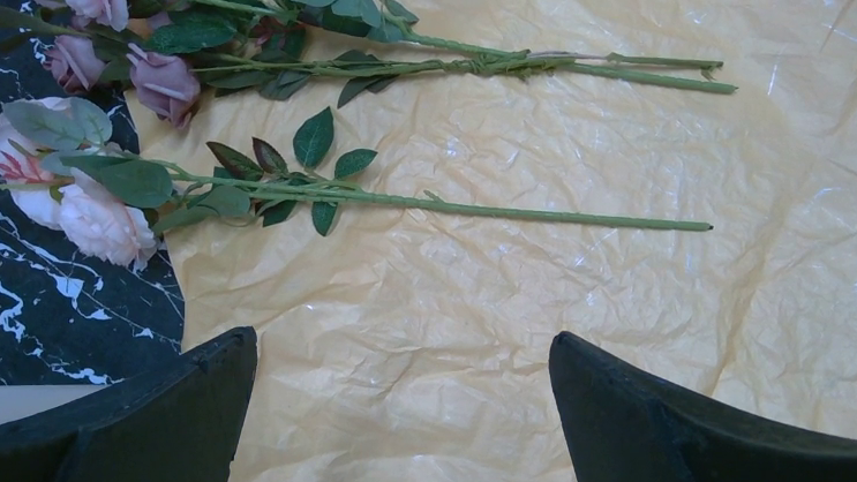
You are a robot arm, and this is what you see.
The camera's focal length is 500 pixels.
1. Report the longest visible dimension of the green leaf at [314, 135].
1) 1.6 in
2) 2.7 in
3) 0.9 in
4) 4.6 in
1)
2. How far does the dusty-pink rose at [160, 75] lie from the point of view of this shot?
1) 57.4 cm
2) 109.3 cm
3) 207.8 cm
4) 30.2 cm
4)
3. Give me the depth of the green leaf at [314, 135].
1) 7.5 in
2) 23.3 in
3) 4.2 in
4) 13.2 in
4)
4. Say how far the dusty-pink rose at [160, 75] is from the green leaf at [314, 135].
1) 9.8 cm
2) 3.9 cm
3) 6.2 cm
1)
